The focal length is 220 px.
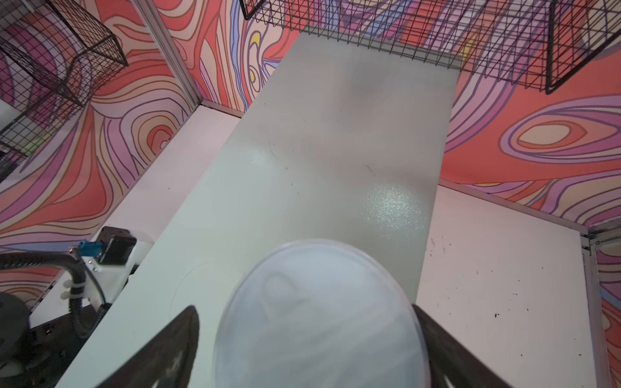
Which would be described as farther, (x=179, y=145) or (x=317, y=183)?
(x=179, y=145)

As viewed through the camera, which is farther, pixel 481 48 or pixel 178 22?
pixel 178 22

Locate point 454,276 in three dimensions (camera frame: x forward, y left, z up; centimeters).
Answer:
(48.4, -35.1, -17.5)

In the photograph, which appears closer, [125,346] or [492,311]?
[125,346]

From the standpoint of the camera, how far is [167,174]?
65.2cm

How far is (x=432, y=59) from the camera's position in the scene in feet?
0.859

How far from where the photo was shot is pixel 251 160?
0.221 metres

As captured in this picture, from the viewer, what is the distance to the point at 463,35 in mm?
363

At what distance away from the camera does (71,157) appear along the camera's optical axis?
0.546m

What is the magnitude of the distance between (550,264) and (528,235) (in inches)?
2.56

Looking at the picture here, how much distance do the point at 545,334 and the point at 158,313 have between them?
0.674 metres

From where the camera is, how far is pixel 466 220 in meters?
0.537

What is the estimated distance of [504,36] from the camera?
0.343m

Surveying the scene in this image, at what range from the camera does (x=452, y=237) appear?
52.2cm

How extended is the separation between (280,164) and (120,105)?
0.643 m

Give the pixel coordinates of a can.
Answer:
(319, 322)

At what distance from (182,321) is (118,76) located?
735mm

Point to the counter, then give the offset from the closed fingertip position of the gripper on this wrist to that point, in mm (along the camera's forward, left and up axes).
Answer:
(319, 151), offset (125, -23, 90)

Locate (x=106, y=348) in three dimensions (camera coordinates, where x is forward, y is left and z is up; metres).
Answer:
(0.157, 0.137, -0.105)
